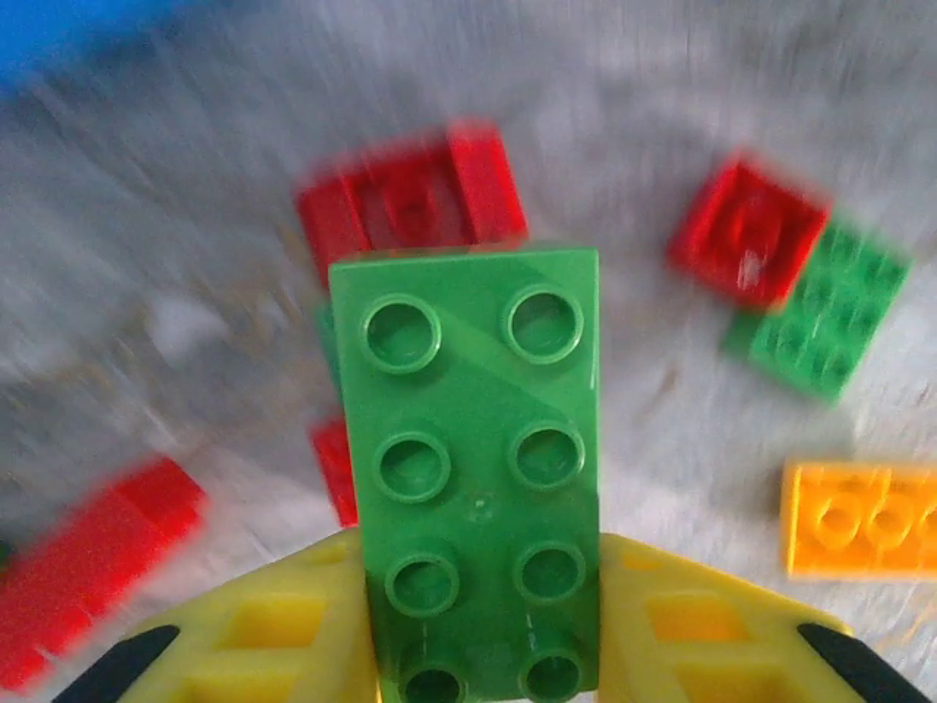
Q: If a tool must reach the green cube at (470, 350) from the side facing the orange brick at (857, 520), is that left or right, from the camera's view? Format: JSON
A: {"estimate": "right"}
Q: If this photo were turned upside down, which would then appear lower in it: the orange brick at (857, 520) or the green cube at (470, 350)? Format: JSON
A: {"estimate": "the green cube"}
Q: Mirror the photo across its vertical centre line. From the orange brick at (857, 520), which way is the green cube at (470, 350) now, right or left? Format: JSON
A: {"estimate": "right"}
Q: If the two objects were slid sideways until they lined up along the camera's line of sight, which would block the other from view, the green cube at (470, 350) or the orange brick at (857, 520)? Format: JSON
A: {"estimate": "the green cube"}
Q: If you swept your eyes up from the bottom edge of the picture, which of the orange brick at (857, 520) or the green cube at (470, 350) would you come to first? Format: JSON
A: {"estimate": "the orange brick"}
